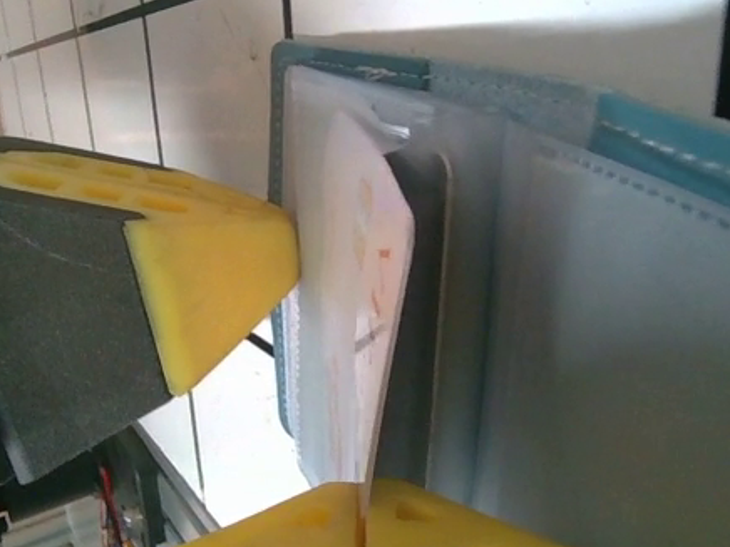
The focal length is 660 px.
**Question:** I'm trying to tell which is farther from the camera, the pale card at (x=357, y=258) or the holder at (x=697, y=415).
A: the pale card B: the holder
**Answer:** A

**Question:** What depth does the camera see pixel (x=662, y=86) at?
A: 3.2 inches B: 2.3 inches
**Answer:** A

**Question:** Camera distance of pixel (x=102, y=288)?
A: 4.5 inches B: 6.3 inches
**Answer:** A

**Question:** camera to pixel (x=139, y=375) longer than camera to pixel (x=690, y=305)?
A: No B: Yes
**Answer:** B

**Question:** How far does pixel (x=471, y=47) lie from the point of view of this shot?
A: 4.1 inches B: 9.1 inches C: 6.1 inches D: 13.6 inches
**Answer:** A

